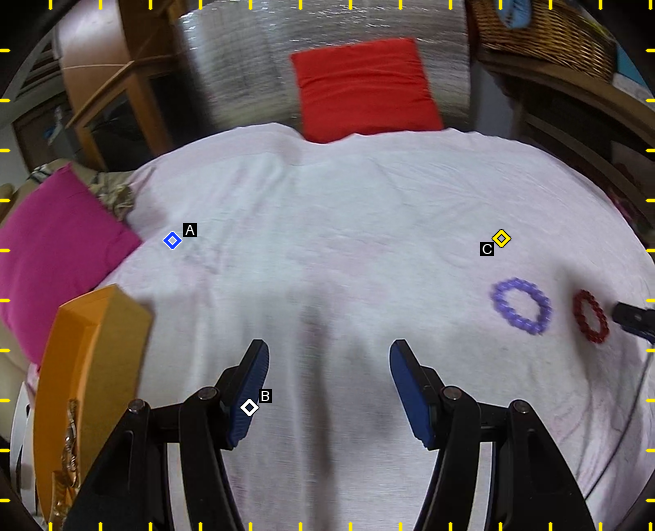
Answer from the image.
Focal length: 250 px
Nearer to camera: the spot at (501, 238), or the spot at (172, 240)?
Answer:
The spot at (501, 238) is in front.
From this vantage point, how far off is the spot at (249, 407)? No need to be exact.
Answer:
I'd estimate 81 mm.
